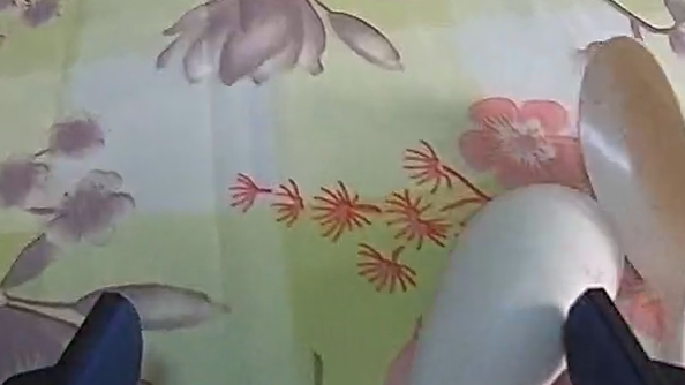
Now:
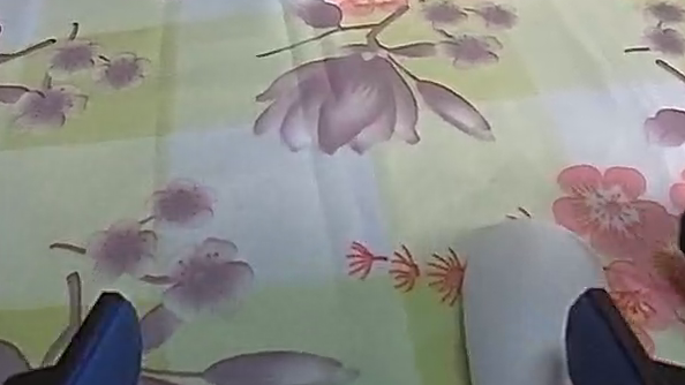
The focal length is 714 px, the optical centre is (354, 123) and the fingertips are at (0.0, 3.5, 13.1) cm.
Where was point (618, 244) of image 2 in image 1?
[528, 180]
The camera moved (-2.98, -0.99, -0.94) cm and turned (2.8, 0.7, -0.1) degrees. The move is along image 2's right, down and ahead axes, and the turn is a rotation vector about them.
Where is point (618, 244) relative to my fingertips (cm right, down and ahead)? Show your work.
In image 1: (528, 180)
Lens distortion: too large to triangulate
Depth by eye ≈ 17.7 cm
Right of the camera ≈ 7.0 cm
Down from the camera ≈ 3.2 cm
Offset = (right, down, depth) - fingertips = (7.0, 3.2, 17.7) - (0.0, 3.5, 13.1) = (7.0, -0.3, 4.6) cm
If I closed now, would that point be between the fingertips? no
